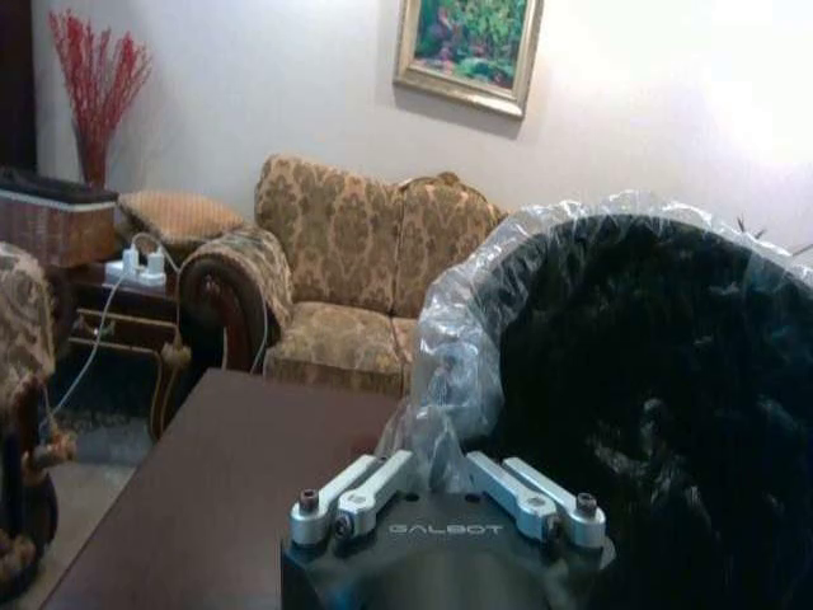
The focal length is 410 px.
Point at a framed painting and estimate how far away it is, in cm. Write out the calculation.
Location: (466, 51)
Opposite edges: (399, 45), (533, 60)
Span in the image = √((533 - 399)² + (60 - 45)²) = 135 px
True span ≈ 79.0 cm
Distance from the camera = focal length · true span / span in the image = 410 · 79.0 / 135 = 239.9 cm
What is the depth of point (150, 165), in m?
2.233
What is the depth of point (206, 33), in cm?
216.7
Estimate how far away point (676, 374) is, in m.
0.241
